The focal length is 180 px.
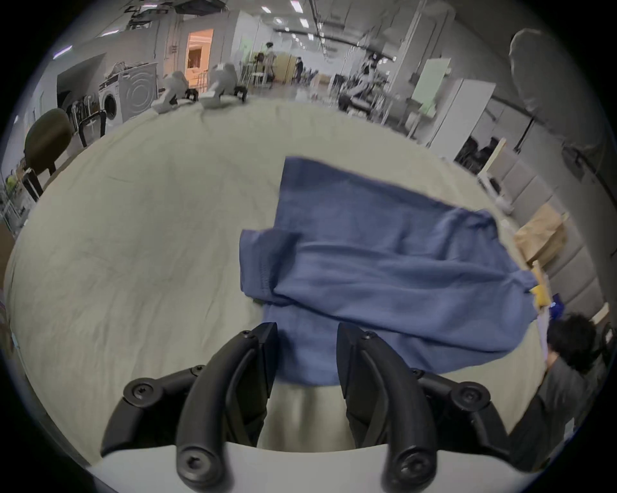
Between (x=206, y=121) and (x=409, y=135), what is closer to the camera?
(x=206, y=121)

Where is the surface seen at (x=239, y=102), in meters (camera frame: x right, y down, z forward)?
(-0.257, -0.541, 0.507)

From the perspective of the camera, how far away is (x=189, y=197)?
0.171m

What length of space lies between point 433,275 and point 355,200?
5.39 inches

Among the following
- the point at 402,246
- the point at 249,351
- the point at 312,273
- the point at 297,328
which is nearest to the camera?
the point at 249,351

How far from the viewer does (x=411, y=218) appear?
0.757ft

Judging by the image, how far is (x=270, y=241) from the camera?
156mm

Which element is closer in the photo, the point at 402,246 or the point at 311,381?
the point at 311,381

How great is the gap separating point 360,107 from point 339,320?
4086 mm

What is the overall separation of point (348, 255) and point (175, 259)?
156 mm

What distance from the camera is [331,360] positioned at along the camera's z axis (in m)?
0.120

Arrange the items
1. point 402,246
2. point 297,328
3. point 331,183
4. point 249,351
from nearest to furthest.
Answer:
point 249,351, point 297,328, point 402,246, point 331,183

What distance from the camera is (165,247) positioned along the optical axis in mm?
131

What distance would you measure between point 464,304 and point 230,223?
27.5 cm

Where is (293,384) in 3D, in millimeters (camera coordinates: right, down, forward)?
(-10, 91, 98)

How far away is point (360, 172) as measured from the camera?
0.958 ft

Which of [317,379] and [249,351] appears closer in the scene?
[249,351]

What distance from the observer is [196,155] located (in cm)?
22.5

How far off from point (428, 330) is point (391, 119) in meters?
5.874

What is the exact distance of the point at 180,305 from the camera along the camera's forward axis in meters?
0.108

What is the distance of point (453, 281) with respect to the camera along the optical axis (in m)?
0.176

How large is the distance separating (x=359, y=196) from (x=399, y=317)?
163mm

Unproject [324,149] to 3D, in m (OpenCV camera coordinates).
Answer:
(0.032, -0.190, 0.320)
